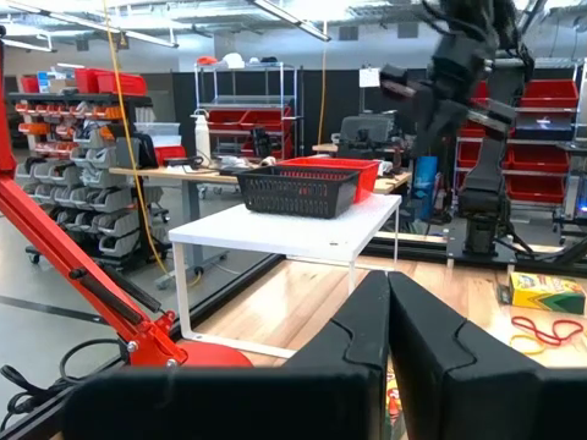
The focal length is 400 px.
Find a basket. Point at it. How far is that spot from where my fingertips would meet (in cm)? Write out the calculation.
Where the fingertips would meet: at (388, 292), depth ~ 11.0 cm
Basket: at (306, 191), depth ~ 50.7 cm
Ahead = object depth - fingertip depth = 50.7 - 11.0 = 39.7 cm
Right of the fingertips ~ -6.8 cm
Down from the fingertips ~ -6.0 cm
Straight-line distance = sqrt(ahead**2 + right**2 + down**2) = sqrt(39.7**2 + (-6.8)**2 + (-6.0)**2) = 40.7 cm
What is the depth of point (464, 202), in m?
0.726
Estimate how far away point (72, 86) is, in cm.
259.2
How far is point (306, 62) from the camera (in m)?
4.605
